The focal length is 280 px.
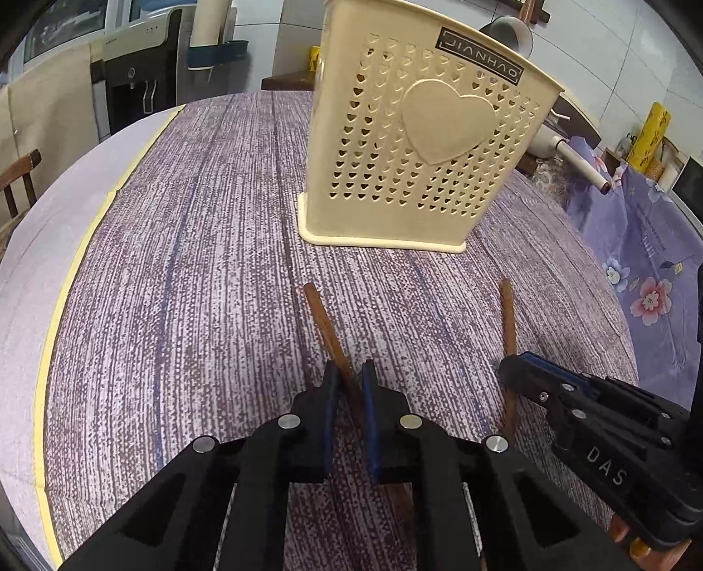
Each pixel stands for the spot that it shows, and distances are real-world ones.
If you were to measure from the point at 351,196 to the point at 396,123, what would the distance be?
52mm

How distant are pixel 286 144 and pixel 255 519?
1.048 feet

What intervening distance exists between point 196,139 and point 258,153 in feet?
0.313

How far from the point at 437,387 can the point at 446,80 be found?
0.516 ft

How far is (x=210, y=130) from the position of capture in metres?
0.286

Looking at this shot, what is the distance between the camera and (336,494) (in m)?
0.092

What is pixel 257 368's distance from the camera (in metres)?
0.122

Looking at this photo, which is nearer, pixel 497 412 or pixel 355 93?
pixel 355 93

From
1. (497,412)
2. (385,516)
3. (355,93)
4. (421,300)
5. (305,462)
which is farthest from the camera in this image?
(421,300)

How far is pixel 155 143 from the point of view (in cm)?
25.0

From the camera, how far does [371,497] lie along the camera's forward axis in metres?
0.093

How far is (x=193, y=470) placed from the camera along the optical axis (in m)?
0.051

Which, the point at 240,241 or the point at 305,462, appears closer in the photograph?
the point at 305,462

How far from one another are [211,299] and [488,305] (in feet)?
0.591

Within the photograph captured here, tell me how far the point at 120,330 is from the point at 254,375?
8.4 cm

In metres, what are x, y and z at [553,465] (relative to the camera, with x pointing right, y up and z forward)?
(0.125, -0.108, 0.110)

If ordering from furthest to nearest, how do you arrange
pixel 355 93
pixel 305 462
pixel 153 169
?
pixel 153 169
pixel 355 93
pixel 305 462

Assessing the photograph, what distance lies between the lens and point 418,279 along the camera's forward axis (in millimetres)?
182

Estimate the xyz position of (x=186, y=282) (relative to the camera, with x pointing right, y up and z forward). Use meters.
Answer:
(-0.096, 0.003, 0.142)

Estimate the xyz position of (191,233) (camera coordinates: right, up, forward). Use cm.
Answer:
(-11.0, 3.7, 16.7)

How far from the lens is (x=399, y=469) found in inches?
2.44

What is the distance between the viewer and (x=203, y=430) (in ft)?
0.318

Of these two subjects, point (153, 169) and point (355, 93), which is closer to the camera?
point (355, 93)
